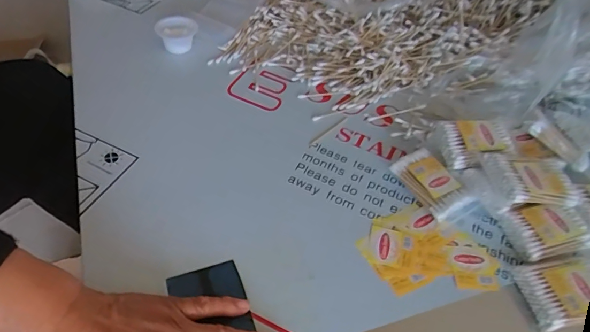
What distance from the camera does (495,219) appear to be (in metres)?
0.41

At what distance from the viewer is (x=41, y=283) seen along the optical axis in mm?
255

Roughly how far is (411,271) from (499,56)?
0.33m

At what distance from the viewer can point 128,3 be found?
0.60 metres

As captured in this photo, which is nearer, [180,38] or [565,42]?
[565,42]

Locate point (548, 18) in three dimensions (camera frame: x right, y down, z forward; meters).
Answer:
(0.262, -0.152, 0.445)

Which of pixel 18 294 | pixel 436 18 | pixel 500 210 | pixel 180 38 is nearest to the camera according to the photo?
pixel 18 294

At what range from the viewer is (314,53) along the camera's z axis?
56.0 centimetres

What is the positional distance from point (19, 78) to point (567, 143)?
0.60 metres

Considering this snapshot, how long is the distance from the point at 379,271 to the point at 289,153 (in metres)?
0.16

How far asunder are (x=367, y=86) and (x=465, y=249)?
0.23 meters

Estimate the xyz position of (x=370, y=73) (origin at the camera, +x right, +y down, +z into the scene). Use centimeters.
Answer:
(9.5, -11.7, 52.8)

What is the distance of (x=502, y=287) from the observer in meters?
0.38

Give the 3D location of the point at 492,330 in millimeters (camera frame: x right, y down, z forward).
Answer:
(162, 135, 345)

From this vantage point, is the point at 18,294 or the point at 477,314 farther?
the point at 477,314

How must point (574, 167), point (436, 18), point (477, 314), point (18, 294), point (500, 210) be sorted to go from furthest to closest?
1. point (436, 18)
2. point (574, 167)
3. point (500, 210)
4. point (477, 314)
5. point (18, 294)

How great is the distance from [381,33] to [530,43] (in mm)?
180

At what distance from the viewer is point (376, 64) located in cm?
53.2

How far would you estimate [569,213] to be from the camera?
0.42 m

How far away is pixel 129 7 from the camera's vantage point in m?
0.61

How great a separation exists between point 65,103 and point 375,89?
0.37 m

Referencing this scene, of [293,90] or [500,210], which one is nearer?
[500,210]

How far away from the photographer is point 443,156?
0.45 m
